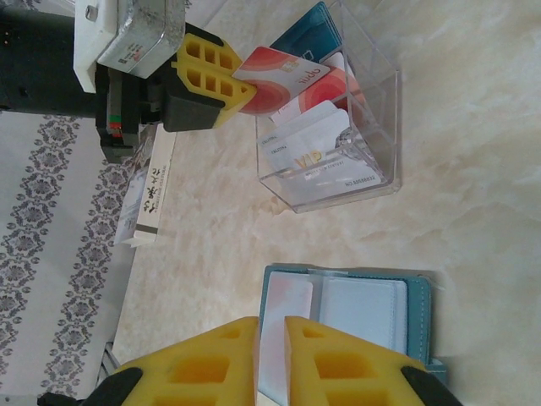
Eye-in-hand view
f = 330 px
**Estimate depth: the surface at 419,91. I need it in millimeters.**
Roughly 223mm.

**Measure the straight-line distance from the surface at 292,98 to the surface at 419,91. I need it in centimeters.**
Roughly 9.0cm.

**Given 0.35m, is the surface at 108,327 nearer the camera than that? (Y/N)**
N.

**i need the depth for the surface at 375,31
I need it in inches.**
Roughly 10.7in.

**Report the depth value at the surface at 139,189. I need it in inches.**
Roughly 25.9in.

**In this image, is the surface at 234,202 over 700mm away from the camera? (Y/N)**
N.

